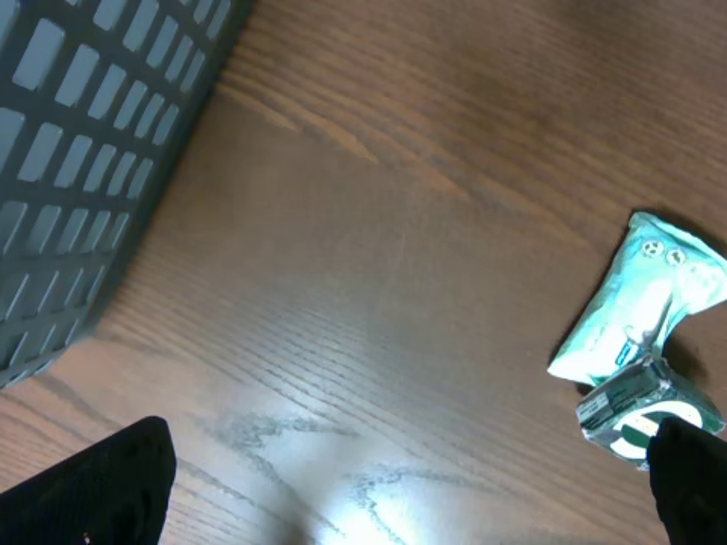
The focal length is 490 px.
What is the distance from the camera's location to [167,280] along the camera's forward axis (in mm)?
357

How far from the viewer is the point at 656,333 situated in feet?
0.969

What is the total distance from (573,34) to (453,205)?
14.3cm

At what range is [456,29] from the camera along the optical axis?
1.090 ft

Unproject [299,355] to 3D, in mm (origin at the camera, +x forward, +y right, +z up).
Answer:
(349, -44, -58)

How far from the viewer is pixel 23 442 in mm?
370

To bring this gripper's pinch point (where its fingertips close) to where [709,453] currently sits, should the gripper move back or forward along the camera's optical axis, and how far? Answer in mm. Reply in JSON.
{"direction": "back", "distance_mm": 23}

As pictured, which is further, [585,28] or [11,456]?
[11,456]

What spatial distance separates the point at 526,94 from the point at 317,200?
161 mm

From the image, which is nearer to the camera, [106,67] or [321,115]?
[106,67]

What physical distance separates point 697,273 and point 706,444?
26.7 cm

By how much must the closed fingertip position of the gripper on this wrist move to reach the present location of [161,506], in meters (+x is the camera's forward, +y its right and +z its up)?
(0.004, -0.047, -0.012)

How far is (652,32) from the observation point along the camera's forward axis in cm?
31.9

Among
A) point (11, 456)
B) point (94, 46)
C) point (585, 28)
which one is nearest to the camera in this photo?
point (94, 46)

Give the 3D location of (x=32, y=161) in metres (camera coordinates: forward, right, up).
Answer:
(0.208, -0.132, 0.045)

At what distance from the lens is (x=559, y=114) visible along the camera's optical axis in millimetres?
326

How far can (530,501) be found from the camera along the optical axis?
335 millimetres

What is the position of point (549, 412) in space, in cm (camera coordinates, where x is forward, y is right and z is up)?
(33.2, 12.9, -9.8)

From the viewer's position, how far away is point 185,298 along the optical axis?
0.356 meters

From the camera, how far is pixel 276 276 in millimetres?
349

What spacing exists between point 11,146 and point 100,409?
0.758 feet

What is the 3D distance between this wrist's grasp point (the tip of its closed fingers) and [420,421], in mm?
259

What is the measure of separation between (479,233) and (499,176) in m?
0.042

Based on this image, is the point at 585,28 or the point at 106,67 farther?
the point at 585,28

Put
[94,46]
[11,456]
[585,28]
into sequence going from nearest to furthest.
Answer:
1. [94,46]
2. [585,28]
3. [11,456]

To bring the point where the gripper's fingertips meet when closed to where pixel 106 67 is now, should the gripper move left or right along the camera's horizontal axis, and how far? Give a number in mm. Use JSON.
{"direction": "left", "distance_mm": 118}

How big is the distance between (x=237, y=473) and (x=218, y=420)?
4.0 cm
